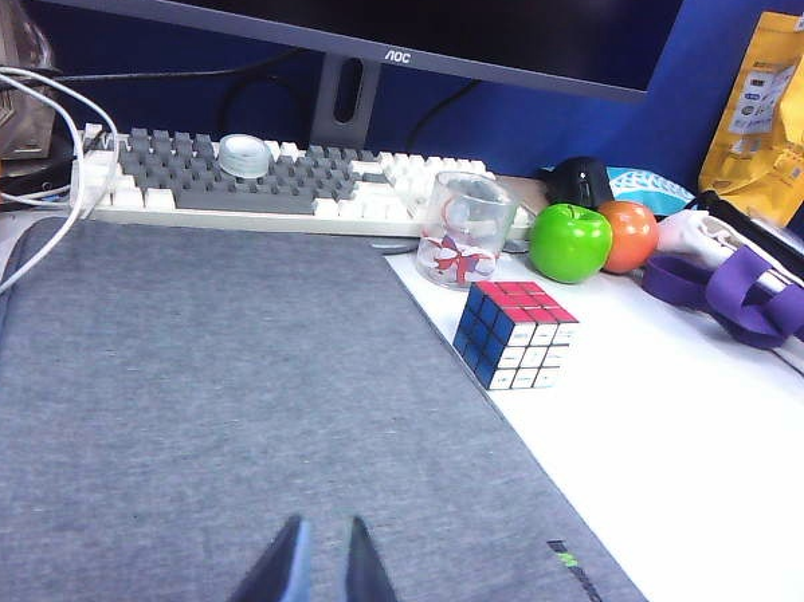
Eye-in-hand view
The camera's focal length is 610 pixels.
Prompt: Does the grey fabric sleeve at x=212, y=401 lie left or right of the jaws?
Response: left

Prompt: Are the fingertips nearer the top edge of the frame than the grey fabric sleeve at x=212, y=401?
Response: no

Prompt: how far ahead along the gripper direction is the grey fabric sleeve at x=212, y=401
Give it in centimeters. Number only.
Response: 18.6

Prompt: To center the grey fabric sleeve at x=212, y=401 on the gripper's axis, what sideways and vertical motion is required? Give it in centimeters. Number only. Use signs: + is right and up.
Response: [-8.4, -13.3]

